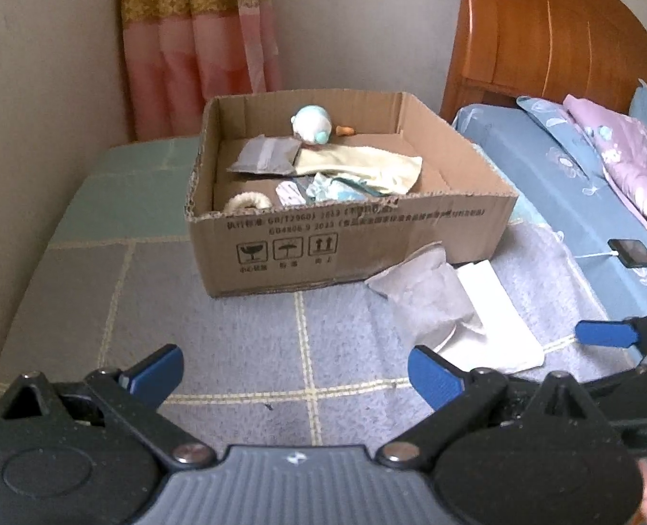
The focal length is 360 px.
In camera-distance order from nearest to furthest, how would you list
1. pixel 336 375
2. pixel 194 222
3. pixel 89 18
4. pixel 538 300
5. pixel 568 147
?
pixel 194 222 → pixel 336 375 → pixel 538 300 → pixel 89 18 → pixel 568 147

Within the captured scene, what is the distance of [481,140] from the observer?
932 millimetres

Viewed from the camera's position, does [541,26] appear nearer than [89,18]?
No

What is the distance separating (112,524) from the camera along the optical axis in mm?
35

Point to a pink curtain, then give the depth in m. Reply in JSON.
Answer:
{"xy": [199, 39], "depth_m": 0.560}

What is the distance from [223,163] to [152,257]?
0.144m

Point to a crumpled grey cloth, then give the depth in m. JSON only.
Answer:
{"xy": [424, 291], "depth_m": 0.240}

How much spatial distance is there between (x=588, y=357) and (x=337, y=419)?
8.96 inches

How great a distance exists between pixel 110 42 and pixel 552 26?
53.41 inches

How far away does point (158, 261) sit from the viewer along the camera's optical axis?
28.5cm

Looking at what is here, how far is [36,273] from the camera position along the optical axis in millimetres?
260

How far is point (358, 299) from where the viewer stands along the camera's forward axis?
10.77 inches

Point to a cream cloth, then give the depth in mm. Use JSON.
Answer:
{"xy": [361, 169], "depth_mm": 340}

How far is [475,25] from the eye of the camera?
33.01 inches

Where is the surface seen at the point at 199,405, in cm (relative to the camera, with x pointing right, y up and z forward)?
(-7.7, -9.1, 20.3)

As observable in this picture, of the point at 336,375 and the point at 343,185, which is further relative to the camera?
the point at 343,185

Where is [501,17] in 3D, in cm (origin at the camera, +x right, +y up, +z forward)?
(58.8, 78.0, 83.0)

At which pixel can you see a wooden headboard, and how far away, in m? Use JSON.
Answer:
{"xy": [552, 39], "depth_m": 0.885}

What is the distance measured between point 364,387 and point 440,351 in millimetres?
57

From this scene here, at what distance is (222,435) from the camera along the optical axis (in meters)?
0.191

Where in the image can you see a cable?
(597,255)

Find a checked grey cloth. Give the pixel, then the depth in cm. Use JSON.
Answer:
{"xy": [214, 334], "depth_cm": 24.1}

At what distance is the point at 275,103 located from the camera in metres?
0.405
